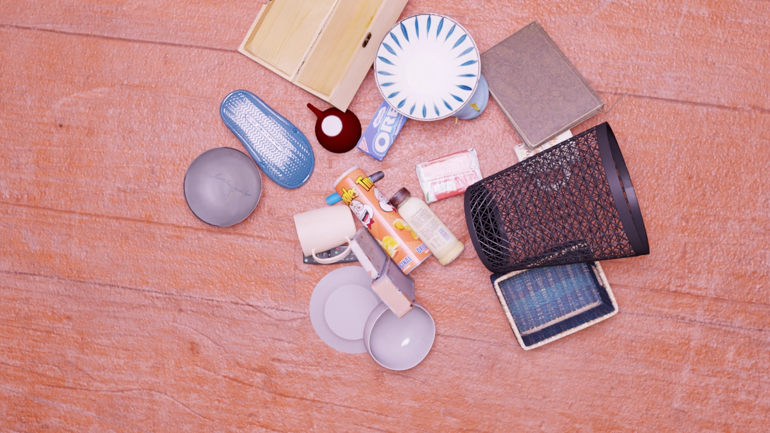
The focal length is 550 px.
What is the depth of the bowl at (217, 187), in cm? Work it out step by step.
Edges: (222, 147), (222, 226)
Actual size parallel to the image plane: about 15.0 cm
Size in pixels = 226 - 147 = 79 px
Depth = focal length * actual size / size in pixels = 550 * 15.0 / 79 = 104.4 cm
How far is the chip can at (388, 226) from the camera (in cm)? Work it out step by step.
Edges: (343, 172), (418, 265)
Actual size parallel to the image plane: about 21.6 cm
Size in pixels = sqrt((418 - 343)^2 + (265 - 172)^2) = 119 px
Depth = focal length * actual size / size in pixels = 550 * 21.6 / 119 = 99.8 cm
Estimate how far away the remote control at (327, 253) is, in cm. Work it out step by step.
Edges: (303, 258), (353, 253)
Actual size parallel to the image plane: about 9.8 cm
Size in pixels = sqrt((353 - 303)^2 + (258 - 253)^2) = 50 px
Depth = focal length * actual size / size in pixels = 550 * 9.8 / 50 = 107.8 cm
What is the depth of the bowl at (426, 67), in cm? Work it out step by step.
Edges: (426, 13), (426, 121)
Actual size parallel to the image plane: about 18.5 cm
Size in pixels = 121 - 13 = 108 px
Depth = focal length * actual size / size in pixels = 550 * 18.5 / 108 = 94.2 cm
